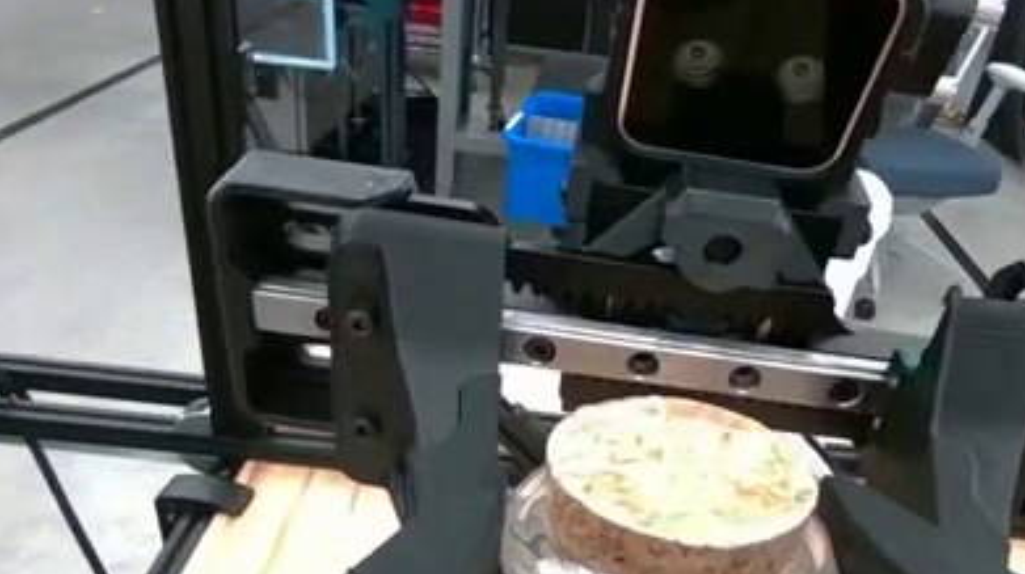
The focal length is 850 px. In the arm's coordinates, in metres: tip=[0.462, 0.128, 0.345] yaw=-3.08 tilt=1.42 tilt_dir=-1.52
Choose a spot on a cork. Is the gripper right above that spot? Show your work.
Cork: at (682, 488)
Going straight down, the gripper lands at: (668, 511)
Error right in the picture ≈ -0.002 m
Error up in the picture ≈ -0.017 m (measured parallel to the ground, though from here the point appears above the landing spot)
Picture right, in the arm's axes = (cos(yaw), sin(yaw)) = (cos(-3.08), sin(-3.08)) = (-0.998, -0.062)
Picture up, in the arm's axes = (-sin(yaw), cos(yaw)) = (0.062, -0.998)
Move = error right × picture right + error up × picture up = -0.002 × (-0.998, -0.062) + (-0.017) × (0.062, -0.998) = (0.001, 0.017) m
Goal = tip + move = (0.462, 0.128) + (0.001, 0.017) = (0.463, 0.145) m
Length of the move = √(0.001² + 0.017²) = 0.017 m
Lined up (within 0.02 m)? 0.017 < 0.02, so yes
